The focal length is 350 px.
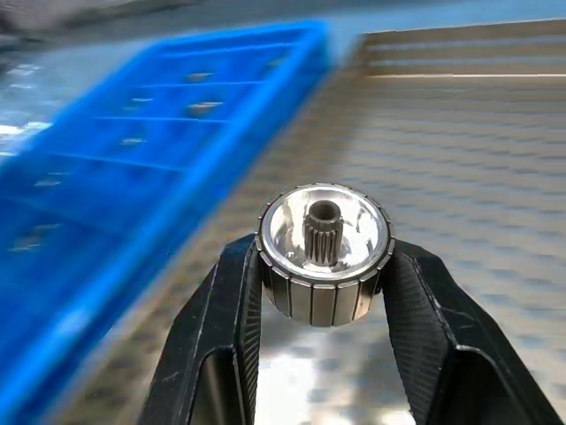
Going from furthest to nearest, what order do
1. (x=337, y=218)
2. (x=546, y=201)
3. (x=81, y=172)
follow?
(x=81, y=172), (x=546, y=201), (x=337, y=218)

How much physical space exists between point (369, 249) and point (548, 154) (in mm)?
192

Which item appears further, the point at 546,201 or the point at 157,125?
the point at 157,125

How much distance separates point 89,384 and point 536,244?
238mm

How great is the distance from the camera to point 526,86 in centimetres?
25.2

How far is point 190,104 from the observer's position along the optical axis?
358 millimetres

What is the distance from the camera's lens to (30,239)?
29.3 centimetres

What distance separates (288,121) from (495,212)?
162mm

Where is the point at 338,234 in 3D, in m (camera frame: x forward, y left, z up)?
(0.084, -0.014, -0.004)

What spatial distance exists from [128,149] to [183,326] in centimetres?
31.4

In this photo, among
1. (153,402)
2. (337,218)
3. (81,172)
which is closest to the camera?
(153,402)

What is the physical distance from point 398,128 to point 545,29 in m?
0.127

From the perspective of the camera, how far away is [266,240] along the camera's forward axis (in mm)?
87

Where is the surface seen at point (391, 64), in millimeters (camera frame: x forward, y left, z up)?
(315, -103, 138)

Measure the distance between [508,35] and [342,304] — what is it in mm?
291

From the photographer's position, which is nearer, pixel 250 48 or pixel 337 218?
pixel 337 218

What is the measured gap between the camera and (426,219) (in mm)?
203

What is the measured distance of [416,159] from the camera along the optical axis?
237mm

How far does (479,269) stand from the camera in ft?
0.570

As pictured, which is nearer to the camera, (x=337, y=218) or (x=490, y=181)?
(x=337, y=218)

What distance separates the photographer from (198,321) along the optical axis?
65 millimetres

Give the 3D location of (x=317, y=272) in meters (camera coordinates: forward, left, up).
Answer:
(0.081, -0.009, -0.013)

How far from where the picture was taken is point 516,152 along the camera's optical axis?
0.707 ft
